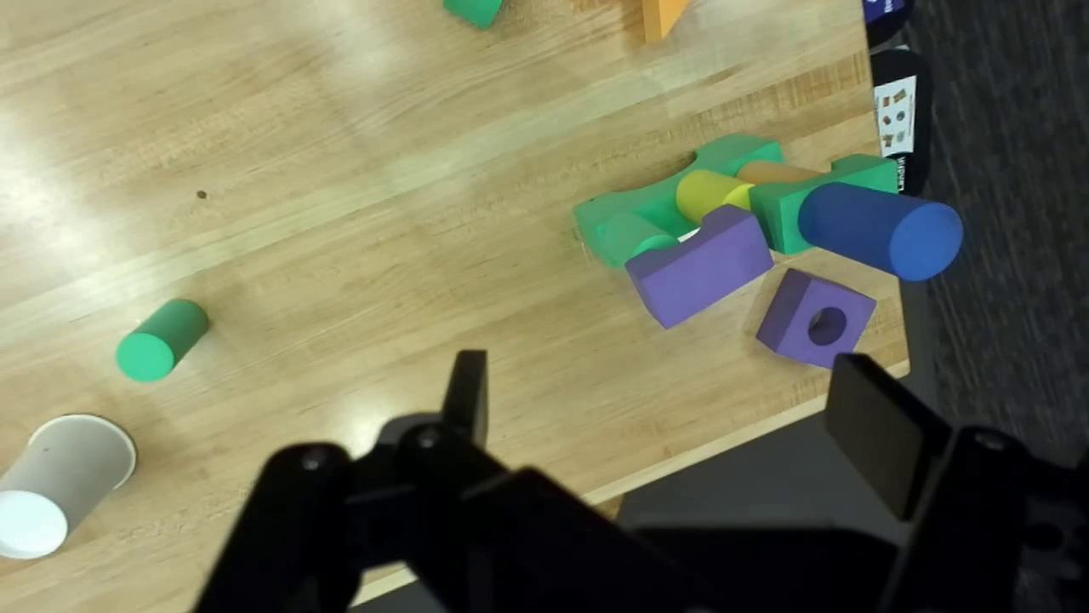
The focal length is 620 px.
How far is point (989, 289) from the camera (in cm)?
210.6
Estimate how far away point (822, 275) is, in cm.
60.5
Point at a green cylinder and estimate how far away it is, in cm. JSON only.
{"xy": [160, 341], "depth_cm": 43.0}
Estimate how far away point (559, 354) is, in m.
0.579
